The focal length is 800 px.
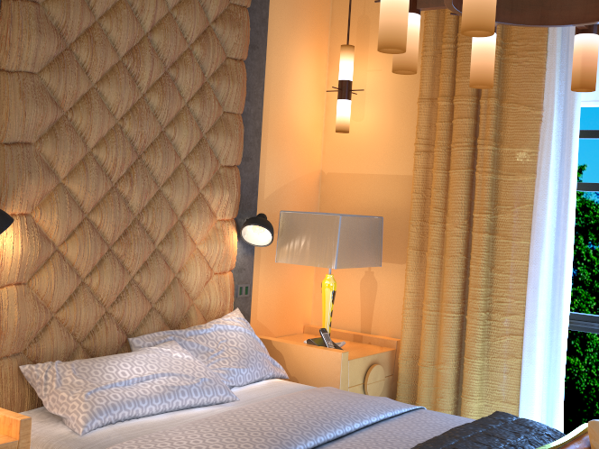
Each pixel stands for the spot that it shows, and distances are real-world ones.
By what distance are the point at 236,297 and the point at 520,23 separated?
240 centimetres

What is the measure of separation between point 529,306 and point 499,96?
1.16m

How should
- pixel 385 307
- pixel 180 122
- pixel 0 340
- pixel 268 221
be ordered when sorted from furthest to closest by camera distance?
1. pixel 385 307
2. pixel 268 221
3. pixel 180 122
4. pixel 0 340

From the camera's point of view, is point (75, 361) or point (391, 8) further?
point (75, 361)

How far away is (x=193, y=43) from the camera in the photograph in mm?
4133

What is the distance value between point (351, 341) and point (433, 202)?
1.07 meters

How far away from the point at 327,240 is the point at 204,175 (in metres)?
0.75

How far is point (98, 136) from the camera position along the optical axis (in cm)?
366

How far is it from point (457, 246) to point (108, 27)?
2.16 metres

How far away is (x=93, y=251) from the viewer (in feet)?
12.0

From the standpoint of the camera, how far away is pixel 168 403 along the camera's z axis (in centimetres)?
342

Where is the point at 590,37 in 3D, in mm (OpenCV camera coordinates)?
(1040, -670, 2816)

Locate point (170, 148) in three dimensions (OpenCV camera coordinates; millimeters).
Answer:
(-638, -379, 4018)

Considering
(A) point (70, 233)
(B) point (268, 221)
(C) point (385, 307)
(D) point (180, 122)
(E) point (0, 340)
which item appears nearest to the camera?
(E) point (0, 340)

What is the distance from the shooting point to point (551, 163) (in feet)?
13.8

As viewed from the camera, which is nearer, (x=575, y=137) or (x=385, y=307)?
(x=575, y=137)

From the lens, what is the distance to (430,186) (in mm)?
4623

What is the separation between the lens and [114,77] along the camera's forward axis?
3.71 m

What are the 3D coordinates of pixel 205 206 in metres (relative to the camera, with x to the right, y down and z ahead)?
(-0.50, -0.10, 4.25)

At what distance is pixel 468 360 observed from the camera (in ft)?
14.4

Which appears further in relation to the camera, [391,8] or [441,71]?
[441,71]

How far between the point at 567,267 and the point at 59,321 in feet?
8.46

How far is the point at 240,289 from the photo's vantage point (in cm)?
457
